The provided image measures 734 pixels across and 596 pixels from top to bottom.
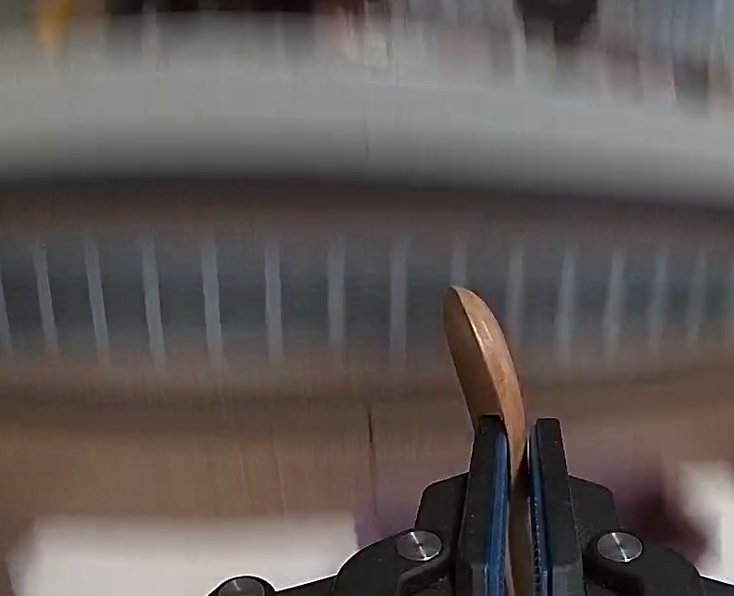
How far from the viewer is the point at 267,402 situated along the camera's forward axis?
0.357 metres

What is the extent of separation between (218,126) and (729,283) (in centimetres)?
37.2

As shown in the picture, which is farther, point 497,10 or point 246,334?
point 497,10

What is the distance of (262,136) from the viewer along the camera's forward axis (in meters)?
0.277

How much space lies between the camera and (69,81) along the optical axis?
0.830ft

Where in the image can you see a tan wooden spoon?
(484, 360)

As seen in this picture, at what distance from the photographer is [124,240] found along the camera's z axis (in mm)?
311

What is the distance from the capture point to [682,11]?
817mm

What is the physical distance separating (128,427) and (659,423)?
39.9 cm

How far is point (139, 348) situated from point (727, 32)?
3.570 feet

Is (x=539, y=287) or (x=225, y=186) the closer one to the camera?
(x=225, y=186)

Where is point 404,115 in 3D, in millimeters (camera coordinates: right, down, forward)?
(17, -93, 281)

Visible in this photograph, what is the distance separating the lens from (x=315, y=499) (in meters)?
0.389

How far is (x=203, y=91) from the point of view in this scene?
26.5cm

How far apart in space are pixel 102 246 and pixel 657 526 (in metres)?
0.368

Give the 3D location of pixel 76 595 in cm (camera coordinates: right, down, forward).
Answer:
(-21.8, 20.2, 32.5)

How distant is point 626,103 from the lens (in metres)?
0.289

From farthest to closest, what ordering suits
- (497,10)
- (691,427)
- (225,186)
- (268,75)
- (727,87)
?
(727,87), (497,10), (691,427), (225,186), (268,75)
